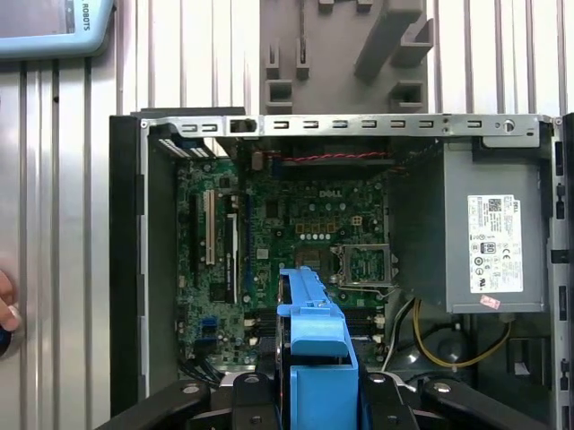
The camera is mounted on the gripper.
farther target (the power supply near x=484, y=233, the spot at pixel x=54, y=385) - The spot at pixel x=54, y=385.
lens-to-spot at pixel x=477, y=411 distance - 10 centimetres.
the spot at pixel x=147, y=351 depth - 27 centimetres.
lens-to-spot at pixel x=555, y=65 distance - 45 centimetres.
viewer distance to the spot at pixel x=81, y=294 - 43 centimetres.
